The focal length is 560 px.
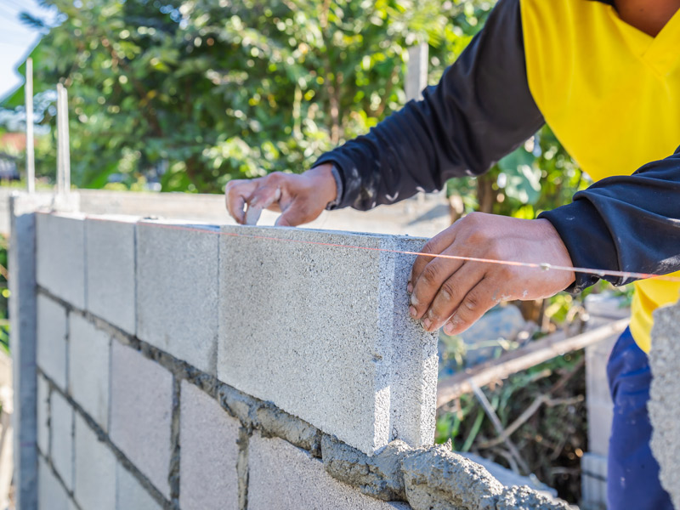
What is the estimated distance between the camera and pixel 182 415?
5.72ft

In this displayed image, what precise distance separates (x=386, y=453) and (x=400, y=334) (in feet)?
0.73

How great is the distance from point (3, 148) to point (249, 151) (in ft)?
29.7

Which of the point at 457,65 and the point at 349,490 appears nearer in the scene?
the point at 349,490

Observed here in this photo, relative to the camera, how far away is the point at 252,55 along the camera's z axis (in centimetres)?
509

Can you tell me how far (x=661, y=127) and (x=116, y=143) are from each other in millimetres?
5473

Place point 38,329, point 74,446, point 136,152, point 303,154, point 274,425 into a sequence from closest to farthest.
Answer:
point 274,425
point 74,446
point 38,329
point 303,154
point 136,152

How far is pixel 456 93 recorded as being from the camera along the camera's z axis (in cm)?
183

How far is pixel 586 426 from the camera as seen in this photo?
4.46 meters

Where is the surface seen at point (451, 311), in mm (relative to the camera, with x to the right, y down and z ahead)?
(182, 92, 919)

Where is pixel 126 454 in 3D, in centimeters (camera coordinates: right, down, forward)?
(-80, 74, 210)

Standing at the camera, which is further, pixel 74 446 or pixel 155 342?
pixel 74 446

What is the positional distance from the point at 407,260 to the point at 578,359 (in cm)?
412

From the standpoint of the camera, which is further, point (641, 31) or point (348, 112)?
point (348, 112)

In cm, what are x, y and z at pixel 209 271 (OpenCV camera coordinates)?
(-35, 5, 153)

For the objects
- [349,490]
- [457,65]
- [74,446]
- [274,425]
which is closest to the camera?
[349,490]

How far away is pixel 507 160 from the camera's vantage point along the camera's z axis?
195 inches

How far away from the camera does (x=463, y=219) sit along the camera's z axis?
893 mm

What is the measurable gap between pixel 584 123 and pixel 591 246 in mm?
840

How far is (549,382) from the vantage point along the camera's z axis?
186 inches

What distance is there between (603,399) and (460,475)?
347 cm

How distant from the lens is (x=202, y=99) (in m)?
5.58

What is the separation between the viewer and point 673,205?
34.1 inches
